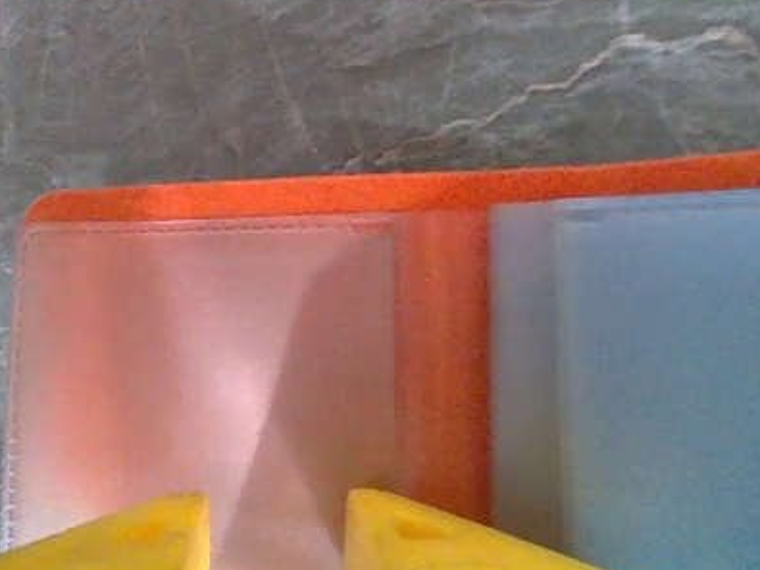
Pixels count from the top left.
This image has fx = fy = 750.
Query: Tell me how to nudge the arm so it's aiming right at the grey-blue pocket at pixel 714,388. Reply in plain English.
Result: Shift 1.6 inches to the right and 1.2 inches up.
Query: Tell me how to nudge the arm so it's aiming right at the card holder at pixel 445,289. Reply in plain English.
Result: Shift 0.8 inches to the right and 1.1 inches up.
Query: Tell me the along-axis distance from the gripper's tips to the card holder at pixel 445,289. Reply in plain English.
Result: Around 0.4 inches forward.
